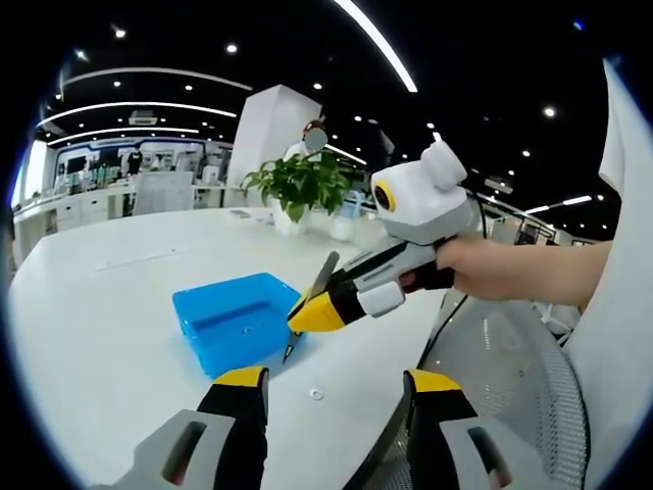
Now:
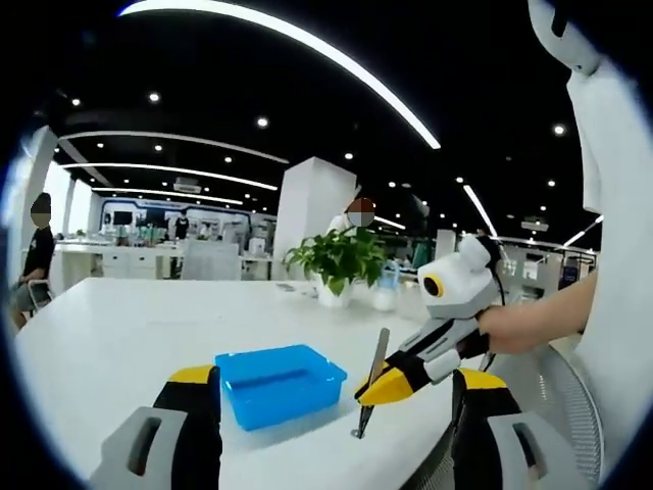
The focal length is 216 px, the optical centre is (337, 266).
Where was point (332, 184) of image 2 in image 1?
[295, 112]
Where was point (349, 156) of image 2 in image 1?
[318, 86]
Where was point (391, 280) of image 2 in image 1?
[351, 210]
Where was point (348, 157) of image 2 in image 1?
[316, 87]
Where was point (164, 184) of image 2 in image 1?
[120, 120]
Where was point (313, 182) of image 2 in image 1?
[275, 110]
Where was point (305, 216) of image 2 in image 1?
[263, 144]
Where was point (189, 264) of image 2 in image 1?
[141, 199]
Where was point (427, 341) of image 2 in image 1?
moved
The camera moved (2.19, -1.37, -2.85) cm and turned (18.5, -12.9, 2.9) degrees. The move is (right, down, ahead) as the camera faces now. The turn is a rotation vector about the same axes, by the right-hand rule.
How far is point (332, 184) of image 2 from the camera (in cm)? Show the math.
Same point in image 1: (295, 112)
Lens distortion: too large to triangulate
Depth ≈ 347.5 cm
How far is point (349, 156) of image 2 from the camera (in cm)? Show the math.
Same point in image 1: (318, 86)
Lens distortion: too large to triangulate
Depth ≈ 332.5 cm
